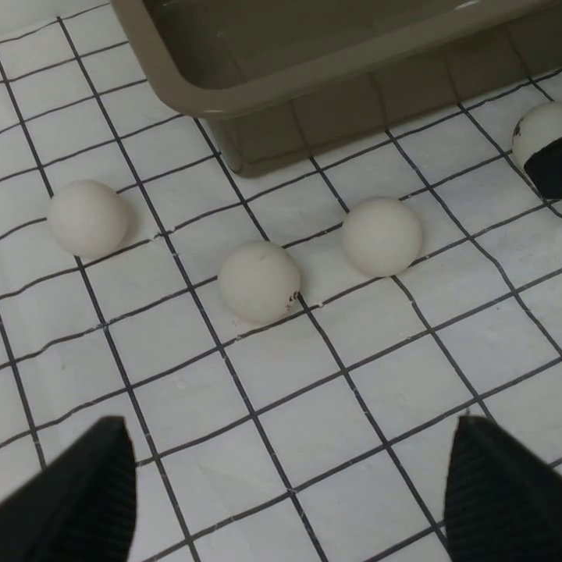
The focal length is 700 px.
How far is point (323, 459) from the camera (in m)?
0.318
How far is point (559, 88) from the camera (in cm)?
42.6
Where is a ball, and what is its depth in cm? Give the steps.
Pixel: (87, 215)
Edge pixels: (59, 191), (116, 248)
Span in pixels = sqrt((116 - 59)**2 + (248 - 191)**2) = 81 px
True span ~ 4.1 cm
Depth = focal length * true span / span in pixels = 700 * 4.1 / 81 = 35.4 cm
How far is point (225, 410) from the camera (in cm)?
33.2
